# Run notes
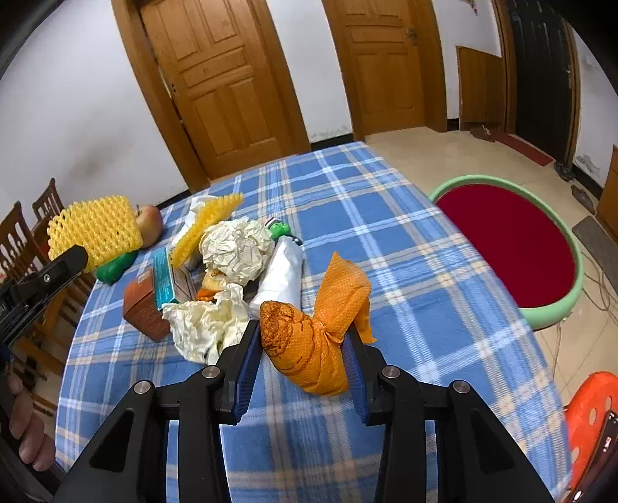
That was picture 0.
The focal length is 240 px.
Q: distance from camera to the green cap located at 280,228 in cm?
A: ~23.4 cm
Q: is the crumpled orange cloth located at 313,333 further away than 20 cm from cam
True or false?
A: False
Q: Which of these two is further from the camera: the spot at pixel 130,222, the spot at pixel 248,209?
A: The spot at pixel 248,209
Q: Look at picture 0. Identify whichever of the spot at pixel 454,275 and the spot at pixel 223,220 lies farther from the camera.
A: The spot at pixel 223,220
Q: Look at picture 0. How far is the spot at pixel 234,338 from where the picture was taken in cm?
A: ~15.4 cm
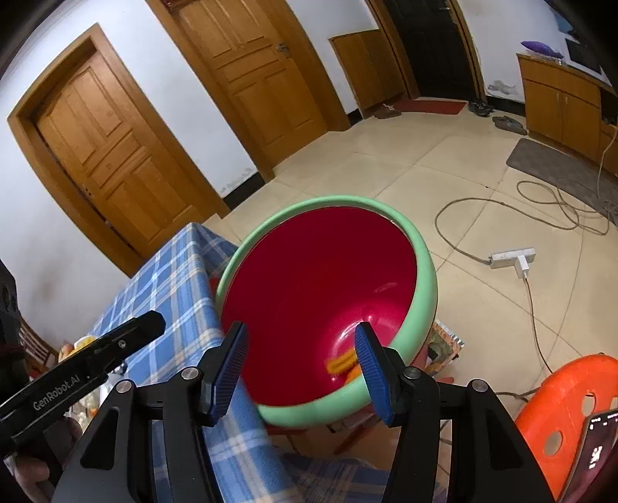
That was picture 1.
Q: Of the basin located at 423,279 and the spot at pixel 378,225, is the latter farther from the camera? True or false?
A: True
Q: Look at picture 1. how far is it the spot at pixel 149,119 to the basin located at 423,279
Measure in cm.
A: ~176.0 cm
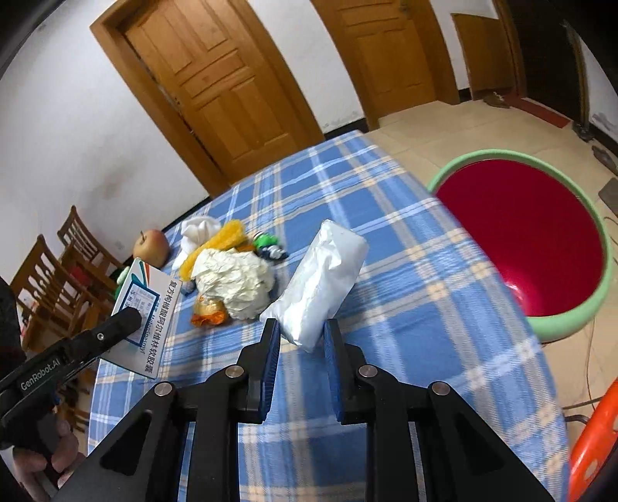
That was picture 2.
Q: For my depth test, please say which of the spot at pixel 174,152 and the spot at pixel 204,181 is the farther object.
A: The spot at pixel 204,181
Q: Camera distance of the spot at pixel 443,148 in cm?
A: ~111.1 cm
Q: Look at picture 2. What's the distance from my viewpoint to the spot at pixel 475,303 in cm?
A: ~12.6 cm
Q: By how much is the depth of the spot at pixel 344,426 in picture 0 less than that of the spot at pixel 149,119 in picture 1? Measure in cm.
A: 99.7 cm
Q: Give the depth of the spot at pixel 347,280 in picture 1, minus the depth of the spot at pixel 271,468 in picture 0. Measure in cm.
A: 25.8 cm
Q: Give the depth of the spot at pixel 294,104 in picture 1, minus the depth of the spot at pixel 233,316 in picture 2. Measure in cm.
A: 159.3 cm
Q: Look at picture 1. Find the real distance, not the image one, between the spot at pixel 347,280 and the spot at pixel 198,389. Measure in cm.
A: ~31.6 cm
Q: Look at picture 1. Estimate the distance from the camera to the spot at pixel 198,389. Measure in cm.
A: ~7.0 cm
